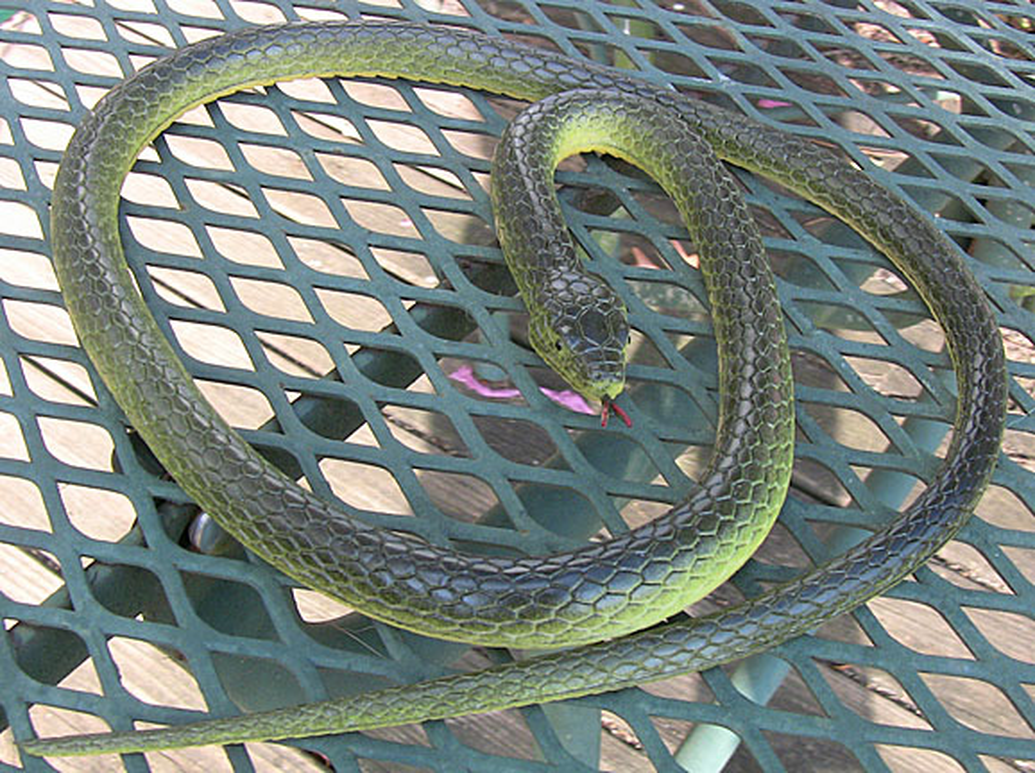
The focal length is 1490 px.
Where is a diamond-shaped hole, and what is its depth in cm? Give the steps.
Position in the image: (874, 695)
Opposite edges: (821, 668), (930, 727)
Apparent span = √((930 − 821)² + (727 − 668)²) = 124 px
Real span ≈ 3.4 cm
Distance = focal length × real span / apparent span = 1490 × 3.4 / 124 = 40.9 cm
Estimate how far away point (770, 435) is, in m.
0.280
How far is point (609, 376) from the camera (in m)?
0.290
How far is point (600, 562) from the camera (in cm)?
26.0
